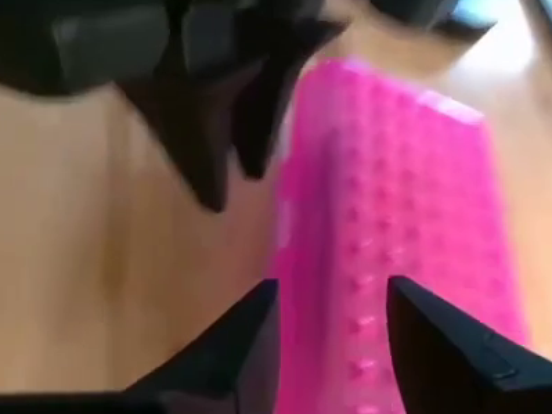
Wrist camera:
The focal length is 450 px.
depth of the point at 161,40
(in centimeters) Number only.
10.1
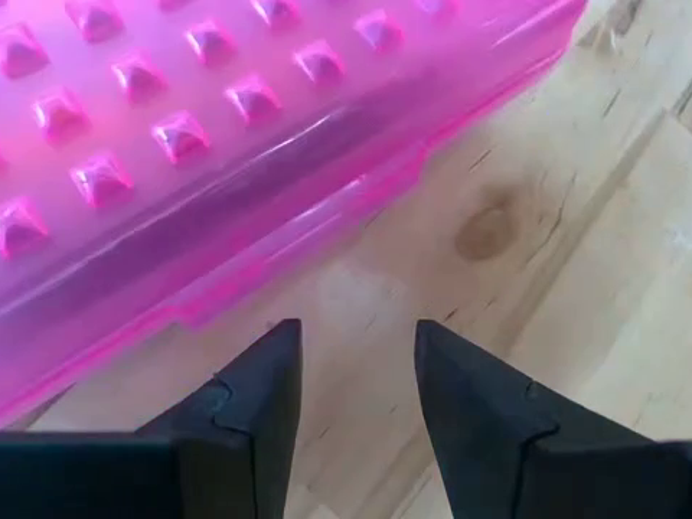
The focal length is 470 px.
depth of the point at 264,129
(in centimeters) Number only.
9.1
